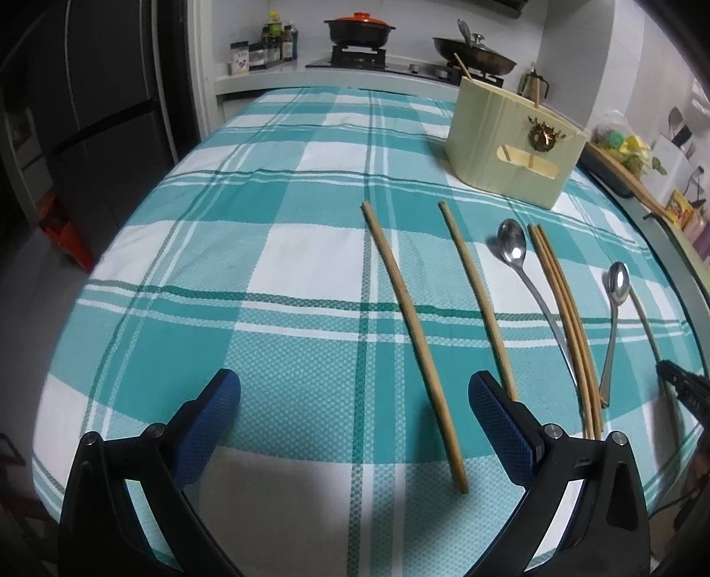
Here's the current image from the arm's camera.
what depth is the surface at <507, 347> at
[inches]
about 6.4 inches
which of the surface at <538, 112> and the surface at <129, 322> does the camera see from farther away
the surface at <538, 112>
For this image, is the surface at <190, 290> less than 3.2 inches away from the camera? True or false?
false
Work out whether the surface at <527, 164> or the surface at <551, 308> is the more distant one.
the surface at <527, 164>
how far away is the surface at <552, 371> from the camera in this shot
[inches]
about 5.9 inches
